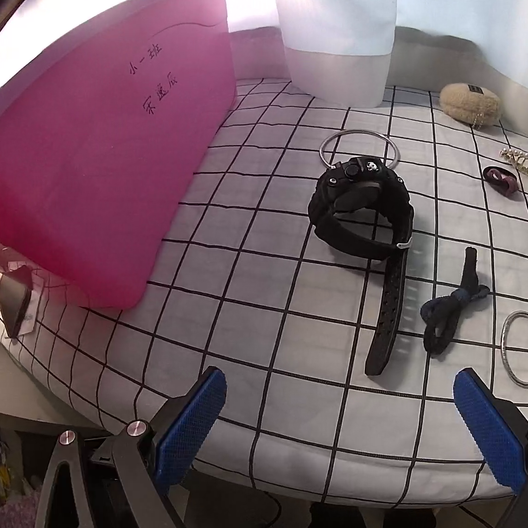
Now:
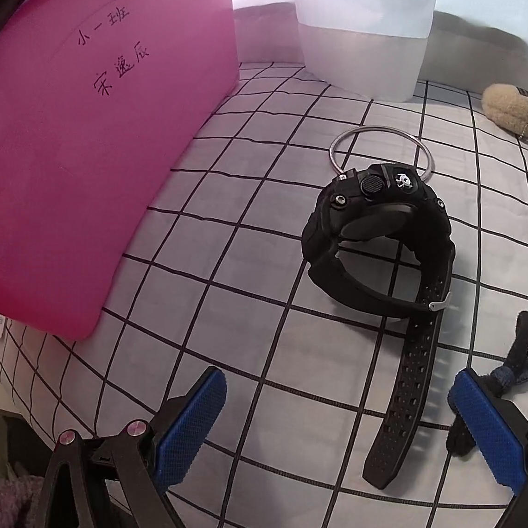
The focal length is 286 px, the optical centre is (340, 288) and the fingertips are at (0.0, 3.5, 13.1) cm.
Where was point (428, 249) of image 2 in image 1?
[394, 212]
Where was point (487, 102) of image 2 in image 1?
[444, 100]
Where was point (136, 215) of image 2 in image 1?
[170, 209]
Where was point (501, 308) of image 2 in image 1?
[456, 251]
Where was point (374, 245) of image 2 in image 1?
[358, 215]
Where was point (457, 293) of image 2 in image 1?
[420, 243]
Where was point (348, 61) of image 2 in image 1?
[328, 78]
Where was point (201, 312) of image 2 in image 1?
[235, 271]
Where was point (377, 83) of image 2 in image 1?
[352, 94]
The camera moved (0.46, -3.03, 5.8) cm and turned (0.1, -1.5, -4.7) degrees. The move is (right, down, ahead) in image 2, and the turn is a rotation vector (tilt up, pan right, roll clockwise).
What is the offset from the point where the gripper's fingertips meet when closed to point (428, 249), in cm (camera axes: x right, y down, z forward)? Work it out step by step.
Match in image 1: (394, 212)
Lens distortion: too large to triangulate
Depth by eye: about 13.6 cm
Right of the camera = (x - centre x) * depth / focal length = (428 - 340) * 13.6 / 286 = 4.2 cm
Down from the camera = (y - centre y) * depth / focal length = (249 - 288) * 13.6 / 286 = -1.9 cm
Offset = (right, down, depth) - fingertips = (4.2, -1.9, 13.6) - (0.0, 3.5, 13.1) = (4.2, -5.4, 0.5) cm
Between the fingers? no
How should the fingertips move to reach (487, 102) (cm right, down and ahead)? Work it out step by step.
Match in image 1: (444, 100)
Lens distortion: too large to triangulate
Depth by eye: about 19.6 cm
Right of the camera: about 13.6 cm
Down from the camera: about -17.2 cm
Offset = (right, down, depth) - fingertips = (13.6, -17.2, 19.6) - (0.0, 3.5, 13.1) = (13.6, -20.7, 6.5) cm
Between the fingers? no
